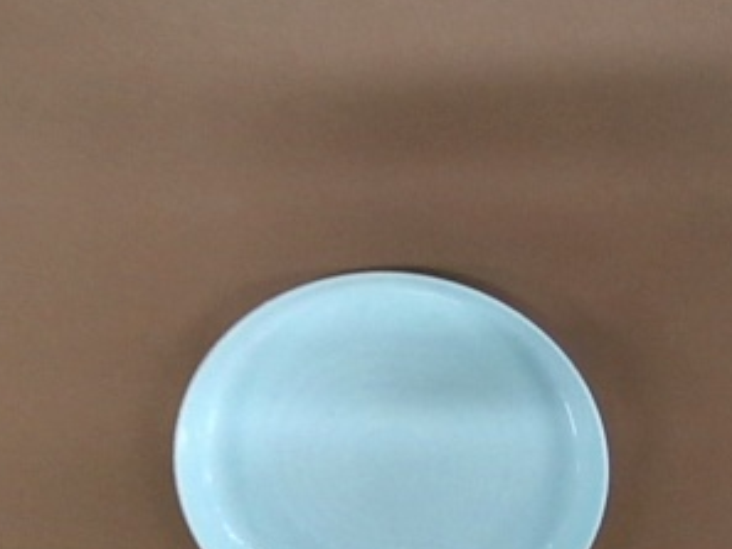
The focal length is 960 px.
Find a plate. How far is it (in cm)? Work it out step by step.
Position in the image: (390, 446)
Edge pixels: (176, 462), (607, 462)
Span in the image = 607 - 176 = 431 px
Actual span ≈ 18.7 cm
Depth = focal length * actual span / span in the image = 960 * 18.7 / 431 = 41.7 cm
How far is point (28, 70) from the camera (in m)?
0.370
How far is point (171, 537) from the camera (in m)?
0.447
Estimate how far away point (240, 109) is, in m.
0.370
